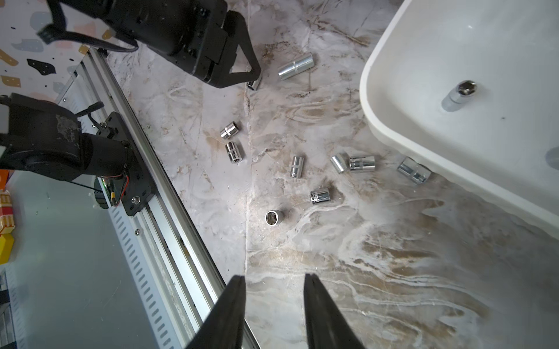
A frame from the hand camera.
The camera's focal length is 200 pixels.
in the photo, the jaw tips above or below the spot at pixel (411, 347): above
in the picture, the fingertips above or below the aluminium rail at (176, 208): below
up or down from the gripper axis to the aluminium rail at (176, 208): down
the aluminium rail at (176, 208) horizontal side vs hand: left
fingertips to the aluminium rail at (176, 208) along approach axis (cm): 19.6
